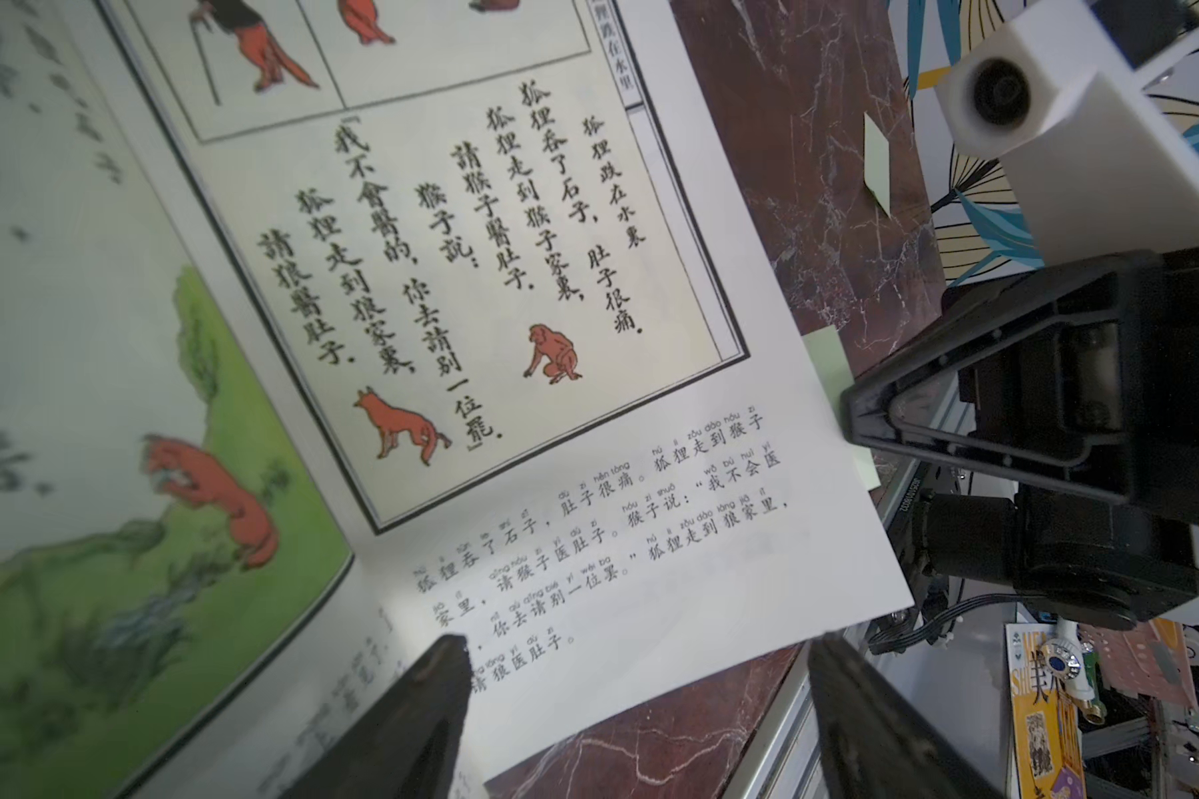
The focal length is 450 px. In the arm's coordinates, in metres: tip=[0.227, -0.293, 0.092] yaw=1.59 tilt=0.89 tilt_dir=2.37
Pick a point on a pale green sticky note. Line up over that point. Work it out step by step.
Pale green sticky note: pixel (823, 342)
Where the gripper would land: (506, 584)
Gap right in the picture ≈ 0.078 m
Gap up in the picture ≈ 0.074 m
Picture right, in the arm's axes = (cos(yaw), sin(yaw)) = (cos(1.59), sin(1.59)) = (-0.019, 1.000)
Picture up, in the arm's axes = (-sin(yaw), cos(yaw)) = (-1.000, -0.019)
Move = gap right × picture right + gap up × picture up = 0.078 × (-0.019, 1.000) + 0.074 × (-1.000, -0.019) = (-0.075, 0.077) m
New position = tip + move = (0.227, -0.293) + (-0.075, 0.077) = (0.152, -0.216) m
Distance to move = √((-0.075)² + 0.077²) = 0.107 m
Lined up to begin with (within 0.02 m)? 0.107 ≥ 0.02, so no
